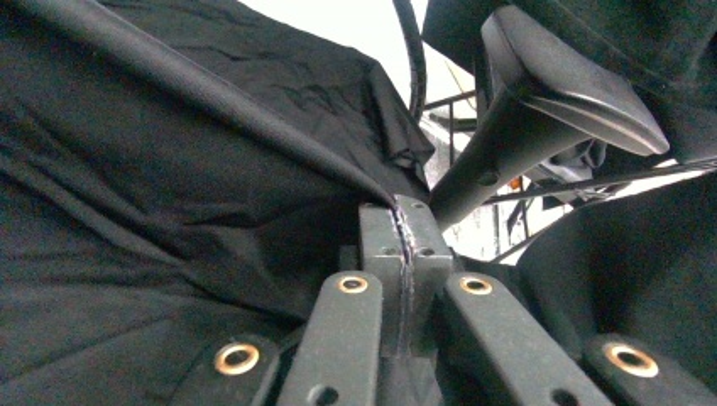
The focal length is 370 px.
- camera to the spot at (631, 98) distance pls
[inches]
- 12.2 inches
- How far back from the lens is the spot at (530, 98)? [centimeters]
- 25.6 centimeters
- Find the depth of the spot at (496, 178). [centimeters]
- 41.4 centimeters
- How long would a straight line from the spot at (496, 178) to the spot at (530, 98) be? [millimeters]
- 168 millimeters
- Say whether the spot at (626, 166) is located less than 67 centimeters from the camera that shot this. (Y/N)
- N
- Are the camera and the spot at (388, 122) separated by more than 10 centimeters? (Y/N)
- Y
